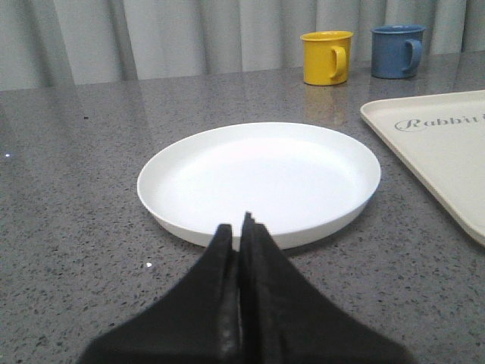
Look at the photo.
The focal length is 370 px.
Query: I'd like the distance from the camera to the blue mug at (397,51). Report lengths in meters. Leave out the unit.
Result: 0.539
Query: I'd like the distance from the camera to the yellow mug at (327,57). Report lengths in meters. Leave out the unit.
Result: 0.536
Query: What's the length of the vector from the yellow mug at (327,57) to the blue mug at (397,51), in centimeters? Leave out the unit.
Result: 10.1
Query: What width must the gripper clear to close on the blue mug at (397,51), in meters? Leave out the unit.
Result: 0.073
